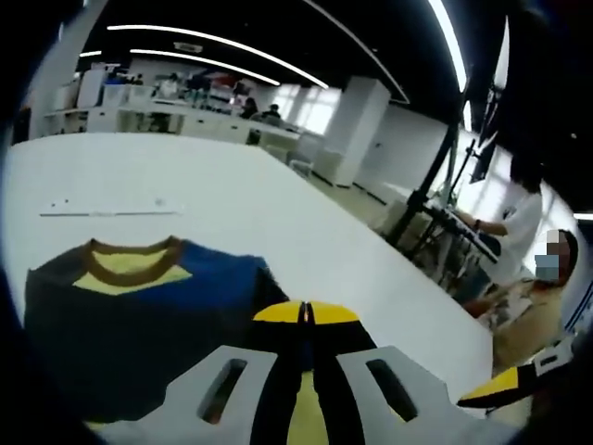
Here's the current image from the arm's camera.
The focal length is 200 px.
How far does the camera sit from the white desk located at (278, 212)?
about 38.9 cm
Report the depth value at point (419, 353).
about 18.2 cm
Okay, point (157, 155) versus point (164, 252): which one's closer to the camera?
point (164, 252)
